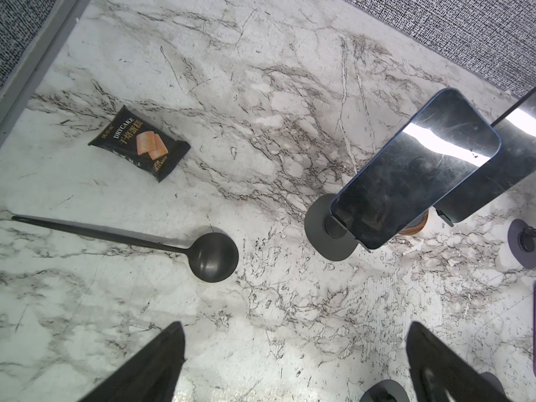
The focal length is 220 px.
> If the arm slides the snack packet at pixel [129, 137] to the right in the image, does that move it toward or away from the phone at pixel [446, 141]?
Toward.
> In 'from the camera, the snack packet at pixel [129, 137] is on the ___ of the phone', which option is incorrect, left or right?
Right.
